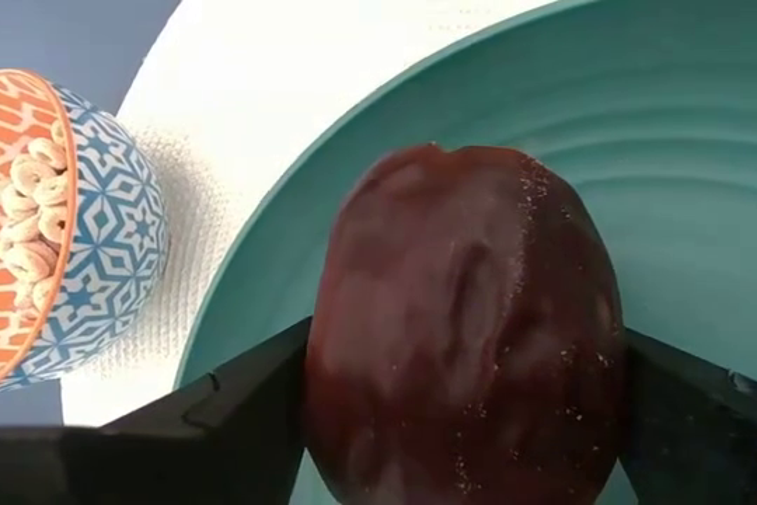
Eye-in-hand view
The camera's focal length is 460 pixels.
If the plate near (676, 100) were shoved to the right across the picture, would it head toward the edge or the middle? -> the edge
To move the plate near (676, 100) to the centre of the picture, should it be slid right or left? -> left
